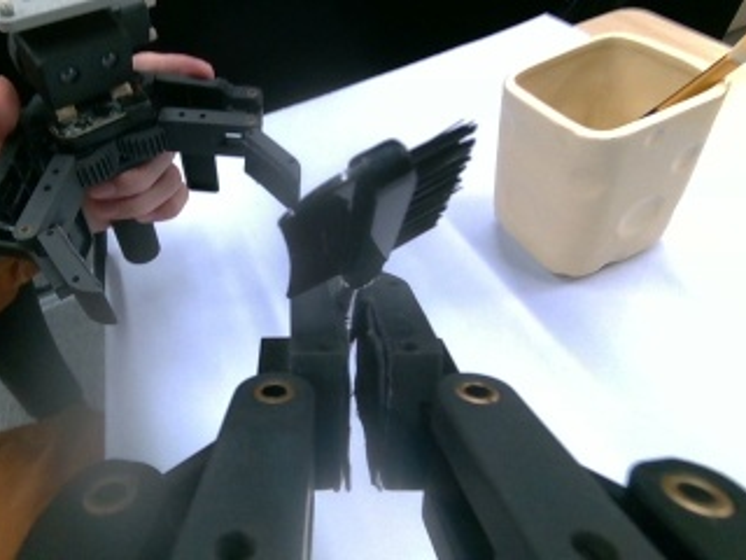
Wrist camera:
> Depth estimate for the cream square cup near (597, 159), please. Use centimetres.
24.2 centimetres
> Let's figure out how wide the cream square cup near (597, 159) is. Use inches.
4.2 inches
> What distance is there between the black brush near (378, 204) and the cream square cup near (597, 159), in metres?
0.218 metres
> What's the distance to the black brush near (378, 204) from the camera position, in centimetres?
7.4 centimetres
